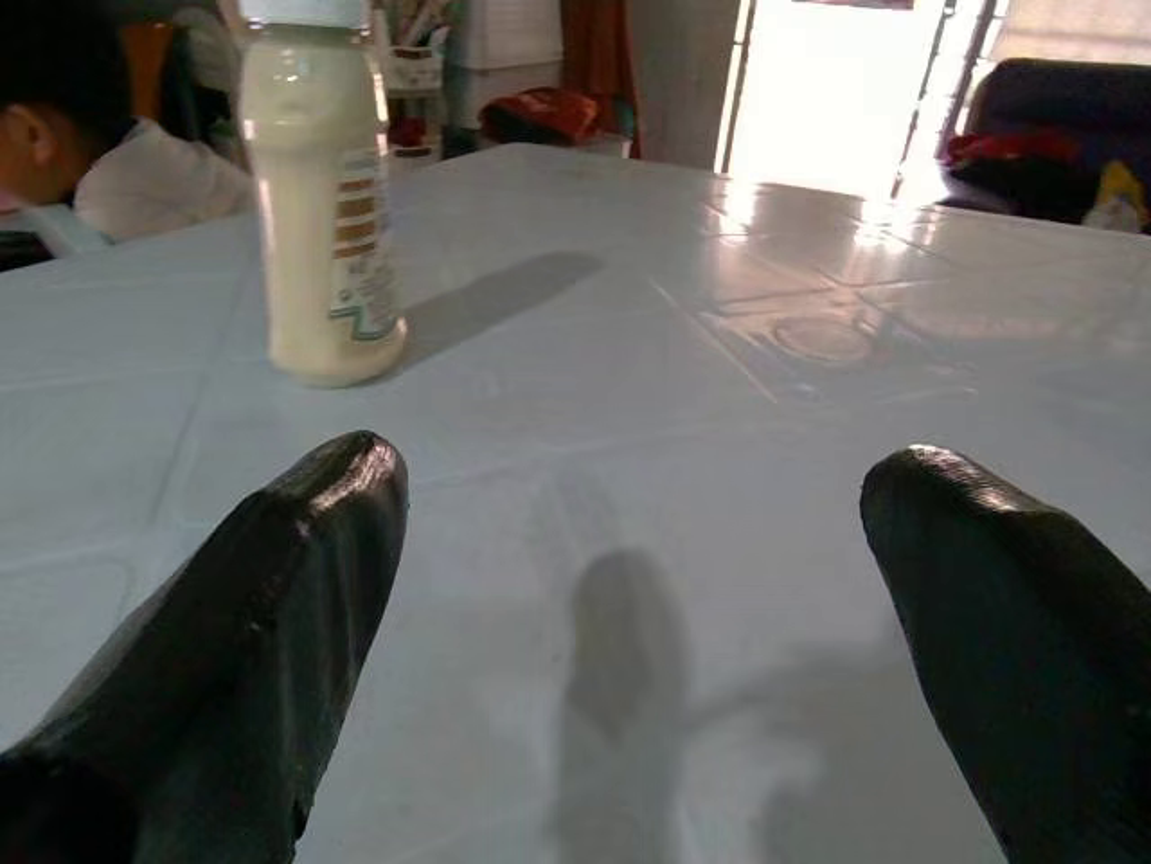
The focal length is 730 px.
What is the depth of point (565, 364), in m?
0.303
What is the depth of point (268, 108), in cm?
21.8
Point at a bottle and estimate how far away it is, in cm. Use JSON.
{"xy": [326, 216], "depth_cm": 23.3}
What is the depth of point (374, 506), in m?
0.089
